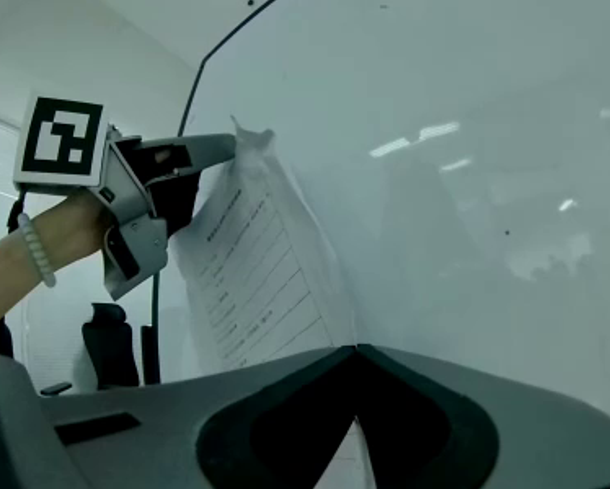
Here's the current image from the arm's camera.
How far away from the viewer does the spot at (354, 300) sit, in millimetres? It's 148 mm away.
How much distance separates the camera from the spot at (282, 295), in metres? Looks like 0.182 m.
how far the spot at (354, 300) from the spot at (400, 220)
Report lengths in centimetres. Somewhere around 5.6 cm.
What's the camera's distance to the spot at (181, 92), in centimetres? Roughly 242.0 cm.
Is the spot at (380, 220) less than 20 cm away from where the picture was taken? Yes.
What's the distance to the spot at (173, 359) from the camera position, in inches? Close to 12.0 in.
